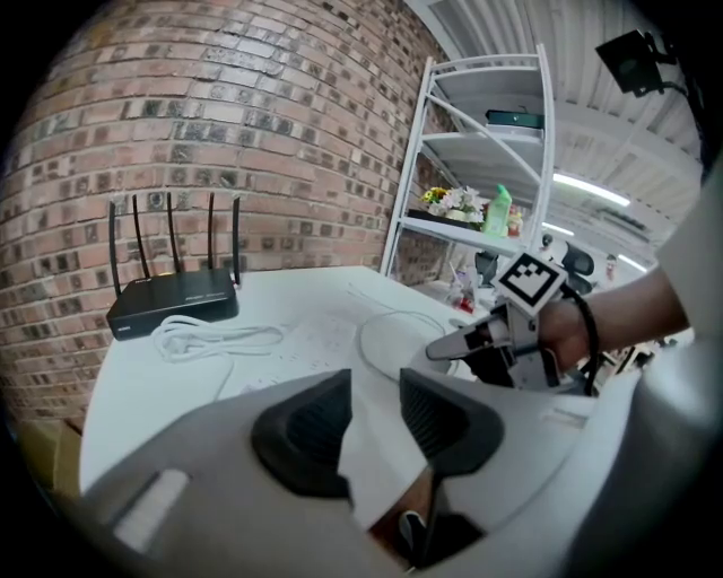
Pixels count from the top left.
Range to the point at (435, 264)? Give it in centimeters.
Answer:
135.2cm
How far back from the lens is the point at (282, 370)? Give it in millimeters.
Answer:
172mm
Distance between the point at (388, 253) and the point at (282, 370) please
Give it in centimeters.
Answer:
70.0cm
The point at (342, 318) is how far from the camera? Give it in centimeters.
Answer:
35.0cm
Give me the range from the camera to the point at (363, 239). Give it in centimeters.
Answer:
72.5cm
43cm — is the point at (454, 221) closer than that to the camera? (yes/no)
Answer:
no
